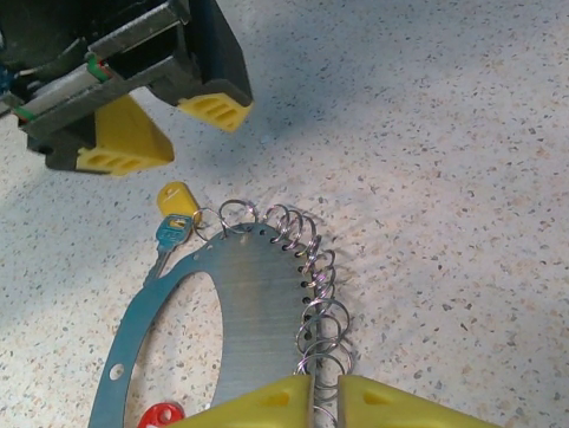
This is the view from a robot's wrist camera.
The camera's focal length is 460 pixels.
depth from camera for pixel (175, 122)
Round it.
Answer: ~37cm
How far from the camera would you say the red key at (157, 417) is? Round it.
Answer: ~23cm
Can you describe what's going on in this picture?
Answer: A flat, curved metal plate with many wire rings looped through holes along its edge lies on a pale speckled surface. A teal key and a yellow tag or key hang near its top, and something red with holes shows at the bottom. Yellow gripper fingertips reach in from the bottom edge, and a dark device with yellow pads is at the top left.
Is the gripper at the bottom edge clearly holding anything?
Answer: Not that I can clearly see
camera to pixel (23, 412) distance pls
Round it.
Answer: ~27cm
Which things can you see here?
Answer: I can see a curved metal plate, metal rings, a teal key, a yellow tag or key, a red item with holes, yellow gripper fingertips and a dark device with yellow pads.
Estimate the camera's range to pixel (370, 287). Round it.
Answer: ~23cm
